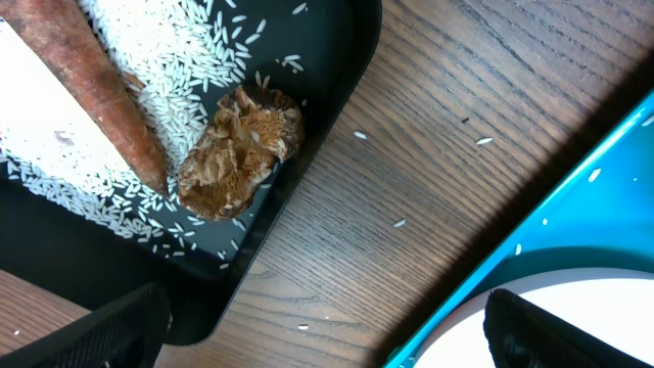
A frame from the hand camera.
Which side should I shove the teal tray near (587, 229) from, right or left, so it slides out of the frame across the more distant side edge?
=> Right.
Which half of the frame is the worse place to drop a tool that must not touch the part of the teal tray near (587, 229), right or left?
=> Right.
